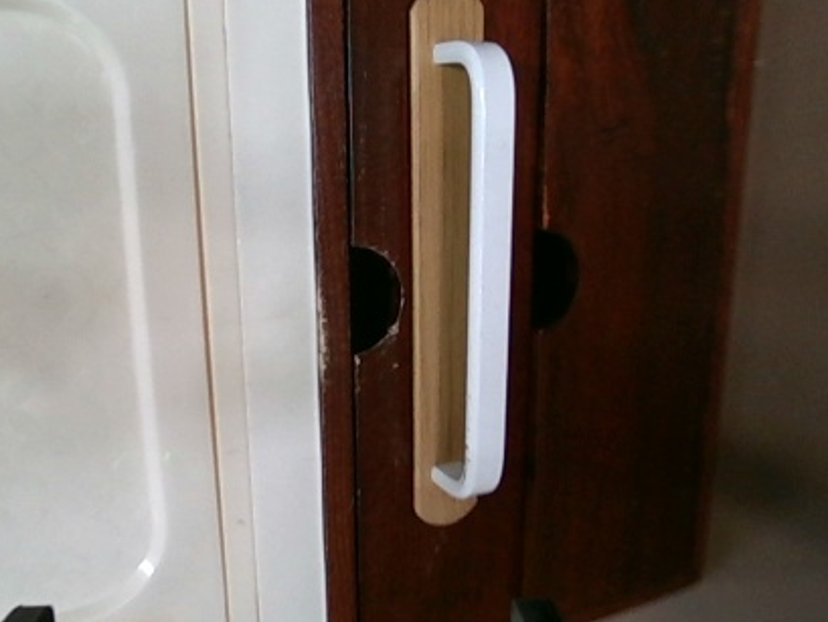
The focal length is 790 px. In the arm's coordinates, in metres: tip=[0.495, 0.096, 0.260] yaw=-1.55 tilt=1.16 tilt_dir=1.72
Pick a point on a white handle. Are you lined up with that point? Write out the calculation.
White handle: pixel (490, 262)
Where the gripper would land, going straight down: right of the picture
Offset right in the picture ≈ -0.085 m
Offset up in the picture ≈ 0.041 m
Picture right, in the arm's axes = (cos(yaw), sin(yaw)) = (cos(-1.55), sin(-1.55)) = (0.021, -1.000)
Picture up, in the arm's axes = (-sin(yaw), cos(yaw)) = (1.000, 0.021)
Move = offset right · picture right + offset up · picture up = -0.085 · (0.021, -1.000) + 0.041 · (1.000, 0.021) = (0.039, 0.086) m
Goal = tip + move = (0.495, 0.096) + (0.039, 0.086) = (0.534, 0.182) m
Distance to move = √(0.039² + 0.086²) = 0.094 m
Lined up (within 0.02 m)? 0.094 ≥ 0.02, so no
